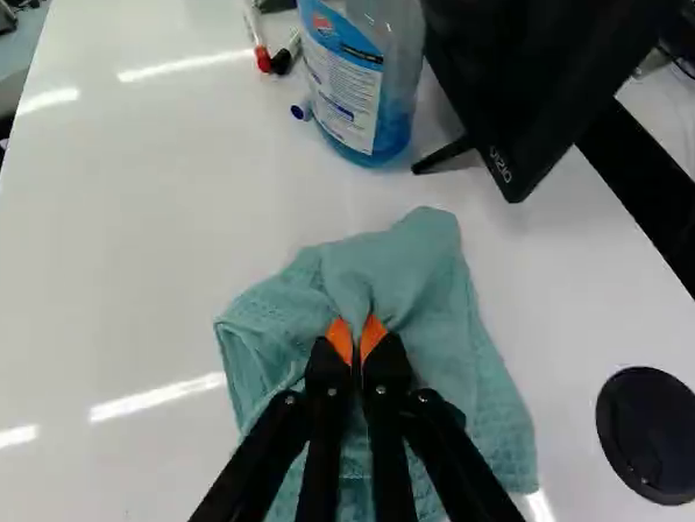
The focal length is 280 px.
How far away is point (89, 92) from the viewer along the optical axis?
13.27 inches

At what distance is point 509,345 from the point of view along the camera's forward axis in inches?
7.95

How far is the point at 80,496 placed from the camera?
163mm

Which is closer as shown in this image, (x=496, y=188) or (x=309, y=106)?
(x=496, y=188)

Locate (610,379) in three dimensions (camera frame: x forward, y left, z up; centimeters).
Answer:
(18.9, -19.0, -8.5)

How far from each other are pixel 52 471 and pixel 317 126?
0.35 m

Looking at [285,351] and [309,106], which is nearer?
[285,351]

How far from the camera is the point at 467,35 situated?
0.722 feet

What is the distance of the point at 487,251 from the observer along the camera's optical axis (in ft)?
0.78

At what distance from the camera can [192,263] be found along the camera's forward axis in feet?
0.77

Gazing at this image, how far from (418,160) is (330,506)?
280 mm

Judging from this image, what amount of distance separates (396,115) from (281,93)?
166 mm

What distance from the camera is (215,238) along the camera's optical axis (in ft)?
0.81

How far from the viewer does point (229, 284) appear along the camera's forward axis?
0.743 ft

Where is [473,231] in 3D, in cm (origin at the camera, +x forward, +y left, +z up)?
(24.6, -11.1, 2.6)

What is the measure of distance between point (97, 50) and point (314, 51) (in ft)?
1.18

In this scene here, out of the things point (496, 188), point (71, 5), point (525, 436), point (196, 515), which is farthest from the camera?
point (71, 5)

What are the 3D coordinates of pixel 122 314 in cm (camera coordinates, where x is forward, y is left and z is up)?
(21.7, 17.5, -4.2)

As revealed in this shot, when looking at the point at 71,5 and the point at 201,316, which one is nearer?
the point at 201,316

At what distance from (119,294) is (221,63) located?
299mm

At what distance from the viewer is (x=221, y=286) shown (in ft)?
0.74

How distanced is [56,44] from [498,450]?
2.230ft

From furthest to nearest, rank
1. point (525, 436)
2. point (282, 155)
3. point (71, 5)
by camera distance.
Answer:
point (71, 5) > point (282, 155) > point (525, 436)
